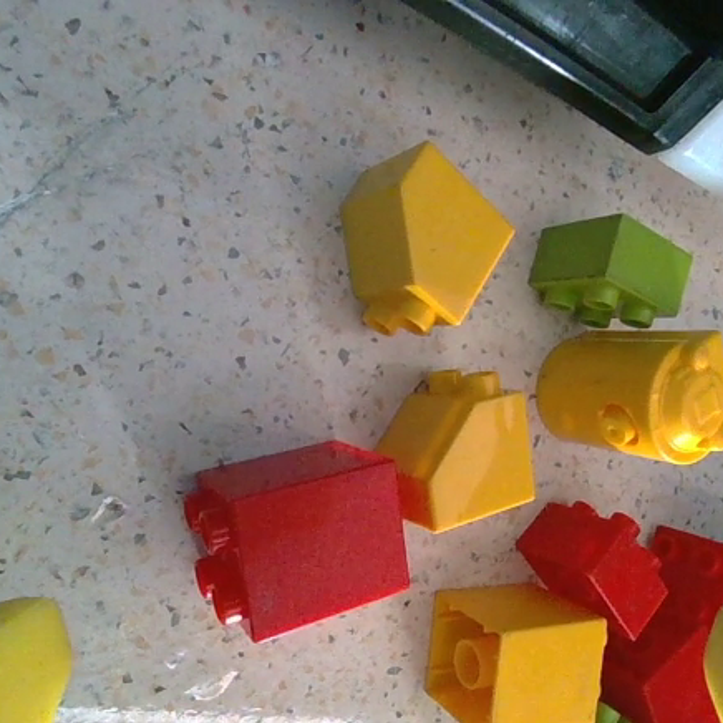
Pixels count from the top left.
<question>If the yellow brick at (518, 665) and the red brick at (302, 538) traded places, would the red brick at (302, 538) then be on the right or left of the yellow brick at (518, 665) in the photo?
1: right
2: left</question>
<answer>1</answer>
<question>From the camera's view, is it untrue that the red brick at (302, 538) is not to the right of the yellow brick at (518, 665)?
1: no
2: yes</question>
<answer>1</answer>
